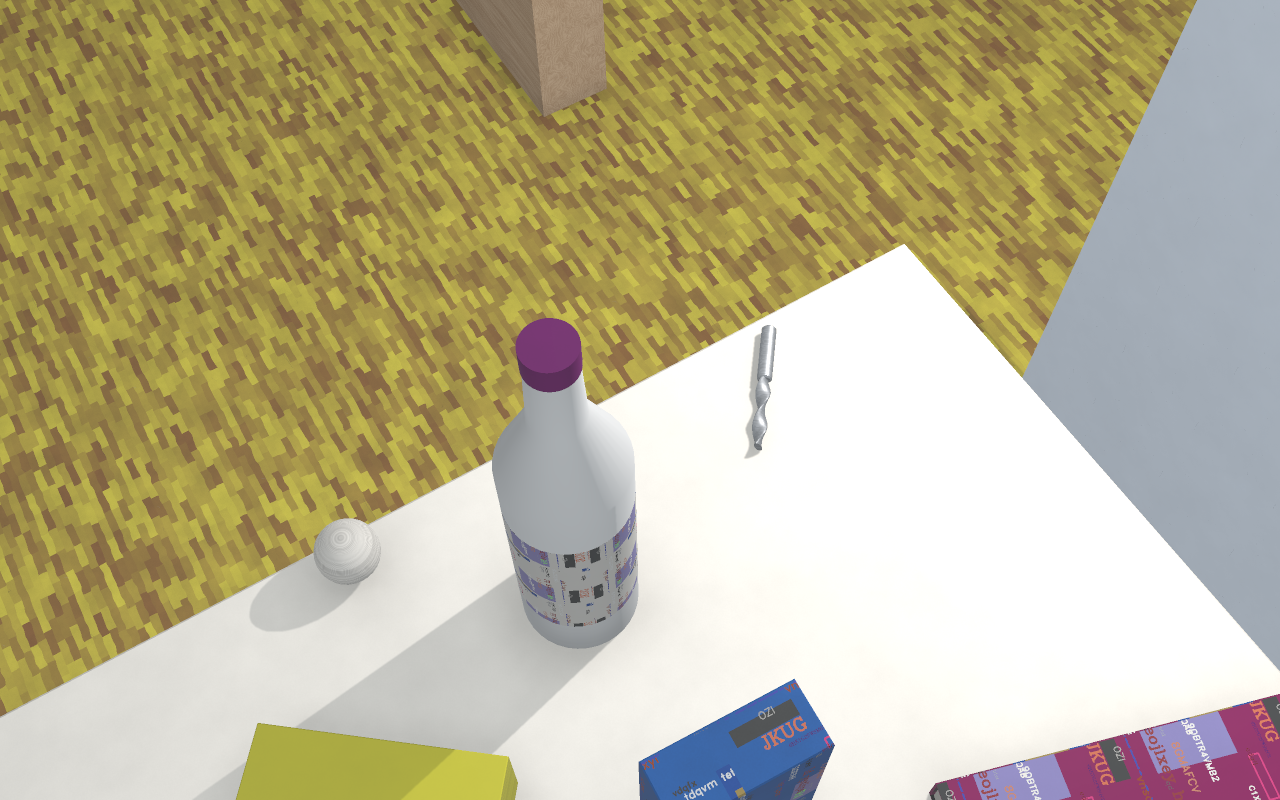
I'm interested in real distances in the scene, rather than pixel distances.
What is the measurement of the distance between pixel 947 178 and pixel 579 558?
1445 mm

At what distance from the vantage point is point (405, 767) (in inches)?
29.53

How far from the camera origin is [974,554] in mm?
877

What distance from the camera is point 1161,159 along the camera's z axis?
109.5cm

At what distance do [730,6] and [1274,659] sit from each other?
137.0 centimetres

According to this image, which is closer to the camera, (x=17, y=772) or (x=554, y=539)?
(x=554, y=539)

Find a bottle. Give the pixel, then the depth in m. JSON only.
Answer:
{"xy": [567, 496], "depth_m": 0.674}

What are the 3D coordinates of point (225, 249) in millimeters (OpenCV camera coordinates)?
(-612, -222, 1959)

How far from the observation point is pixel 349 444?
70.57 inches

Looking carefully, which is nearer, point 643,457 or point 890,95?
point 643,457

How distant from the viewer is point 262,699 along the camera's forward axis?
833 millimetres

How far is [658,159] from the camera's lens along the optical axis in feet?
6.683

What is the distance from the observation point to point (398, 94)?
6.921 feet

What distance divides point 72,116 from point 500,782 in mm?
1710

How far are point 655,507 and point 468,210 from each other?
1.182 metres

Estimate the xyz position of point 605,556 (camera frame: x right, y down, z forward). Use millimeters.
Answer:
(-19, 87, 736)

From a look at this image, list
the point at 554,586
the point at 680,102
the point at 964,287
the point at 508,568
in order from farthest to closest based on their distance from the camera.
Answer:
1. the point at 680,102
2. the point at 964,287
3. the point at 508,568
4. the point at 554,586

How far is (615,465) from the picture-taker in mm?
685
